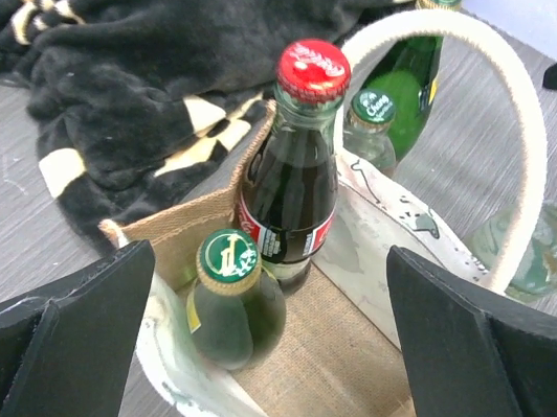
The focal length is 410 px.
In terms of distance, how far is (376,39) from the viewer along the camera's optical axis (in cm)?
17.0

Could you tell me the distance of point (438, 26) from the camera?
6.45 inches

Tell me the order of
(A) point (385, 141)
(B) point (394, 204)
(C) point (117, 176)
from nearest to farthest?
1. (B) point (394, 204)
2. (A) point (385, 141)
3. (C) point (117, 176)

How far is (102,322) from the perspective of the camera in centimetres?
10.6

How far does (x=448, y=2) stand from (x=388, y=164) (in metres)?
0.111

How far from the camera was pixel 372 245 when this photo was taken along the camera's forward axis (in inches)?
11.35

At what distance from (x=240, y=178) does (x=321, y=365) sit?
0.184 metres

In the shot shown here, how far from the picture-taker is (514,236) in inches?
7.34

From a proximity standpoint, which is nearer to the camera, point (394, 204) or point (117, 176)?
point (394, 204)

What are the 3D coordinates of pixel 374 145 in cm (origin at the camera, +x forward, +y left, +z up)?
(25.7, -6.0, 3.9)

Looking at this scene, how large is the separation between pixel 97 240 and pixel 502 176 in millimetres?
404

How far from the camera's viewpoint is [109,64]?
0.357 metres

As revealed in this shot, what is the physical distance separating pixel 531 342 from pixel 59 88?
39.8 cm

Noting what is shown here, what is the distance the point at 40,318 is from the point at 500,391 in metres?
0.089

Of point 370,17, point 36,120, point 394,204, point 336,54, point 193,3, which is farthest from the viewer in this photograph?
point 370,17

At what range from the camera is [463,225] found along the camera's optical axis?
0.402 metres

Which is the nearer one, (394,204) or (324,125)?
(324,125)

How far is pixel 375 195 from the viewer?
25.0 centimetres

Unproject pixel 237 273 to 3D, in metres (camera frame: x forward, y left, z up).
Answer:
(0.171, 0.017, -0.027)

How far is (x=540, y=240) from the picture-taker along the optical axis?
0.839 feet

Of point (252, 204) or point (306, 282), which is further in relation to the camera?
point (306, 282)

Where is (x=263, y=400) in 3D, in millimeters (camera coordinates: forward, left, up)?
(318, 12, -150)

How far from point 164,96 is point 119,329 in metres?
0.285
